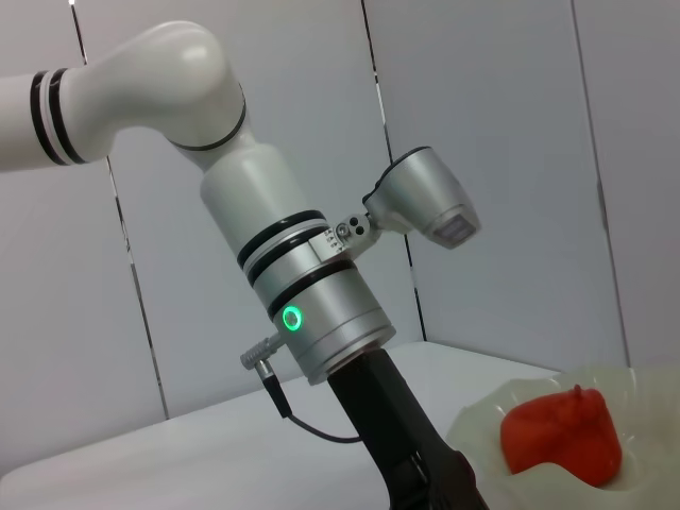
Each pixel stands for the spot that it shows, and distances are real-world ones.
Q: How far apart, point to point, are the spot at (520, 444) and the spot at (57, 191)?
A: approx. 25.6 inches
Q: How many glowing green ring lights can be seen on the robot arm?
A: Just one
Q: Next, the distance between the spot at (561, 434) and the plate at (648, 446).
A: approx. 3.7 inches
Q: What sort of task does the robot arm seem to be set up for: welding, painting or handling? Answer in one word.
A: Handling
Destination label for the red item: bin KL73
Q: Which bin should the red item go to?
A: The red item should go to bin KL73.
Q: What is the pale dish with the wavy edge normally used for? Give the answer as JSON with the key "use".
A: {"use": "holding or serving food"}
